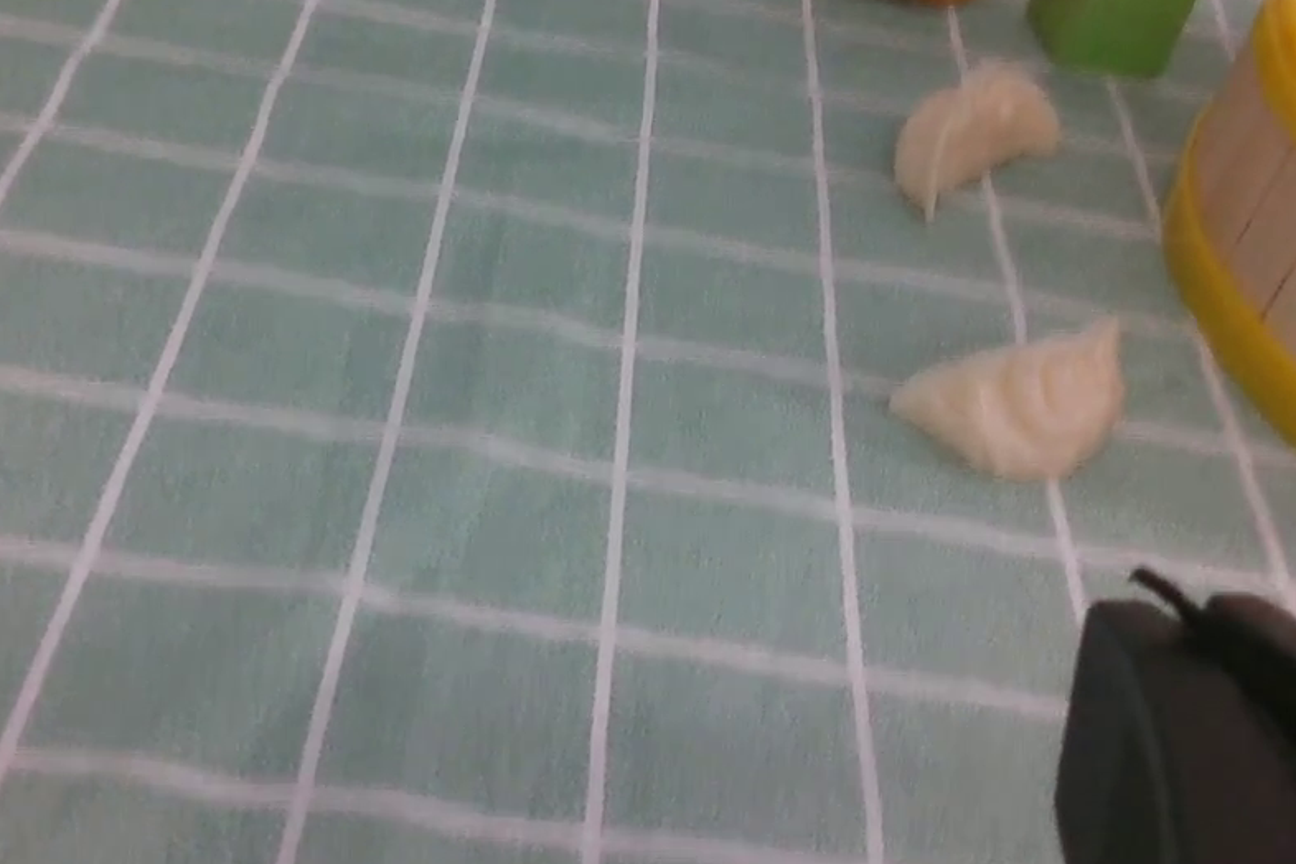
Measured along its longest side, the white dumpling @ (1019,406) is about 5 cm.
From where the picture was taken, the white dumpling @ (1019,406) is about 33 cm away.
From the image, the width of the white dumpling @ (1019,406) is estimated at 3 cm.
